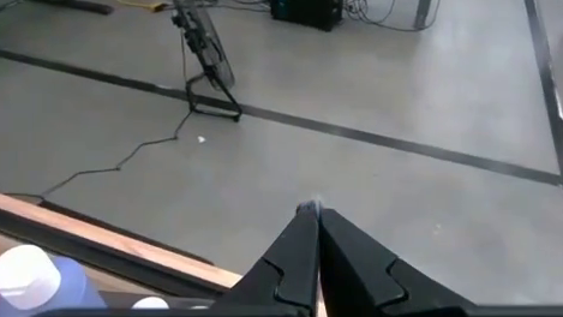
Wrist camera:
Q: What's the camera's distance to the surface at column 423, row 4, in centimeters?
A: 261.6 cm.
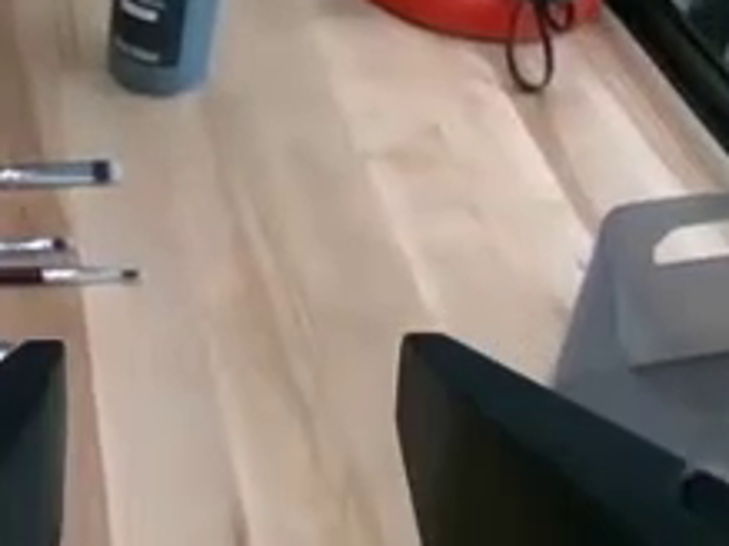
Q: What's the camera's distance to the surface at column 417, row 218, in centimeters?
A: 47.9 cm.
